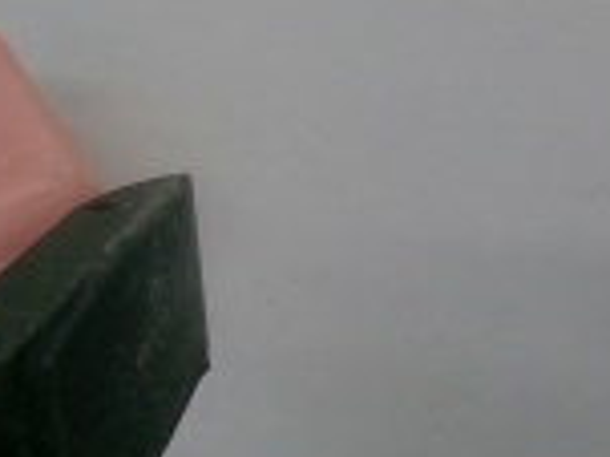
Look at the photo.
Input: How far back from the lens is the surface at (256,14)? Say it as you would aloud.
Output: twenty-four centimetres
Input: What depth would a depth sensor at the camera report for the surface at (373,10)? Say it as you would aloud.
Output: twenty-three centimetres
Input: How far off is the surface at (506,309) from whoever took this picture? Say it as you would aloud.
Output: fifteen centimetres
Input: What's the distance to the surface at (414,430) from the camera position? Say it as you would aloud.
Output: fourteen centimetres
Input: Do you think the surface at (272,357) or the surface at (296,188) is closer to the camera?
Output: the surface at (272,357)
Input: How much distance separates the camera from the surface at (543,131)? Say it as you would aloud.
Output: eighteen centimetres
